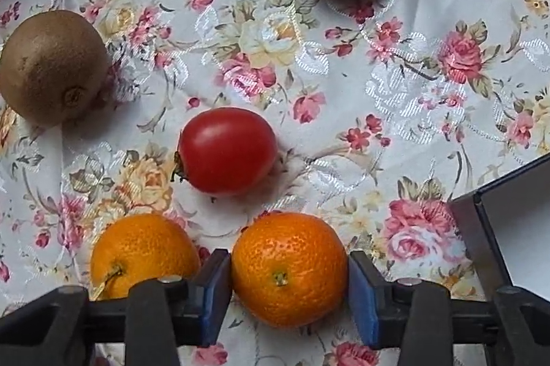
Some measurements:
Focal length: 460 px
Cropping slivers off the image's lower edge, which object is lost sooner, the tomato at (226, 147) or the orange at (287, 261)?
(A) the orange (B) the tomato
(A) the orange
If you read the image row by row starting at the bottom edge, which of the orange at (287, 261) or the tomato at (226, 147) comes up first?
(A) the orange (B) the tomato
(A) the orange
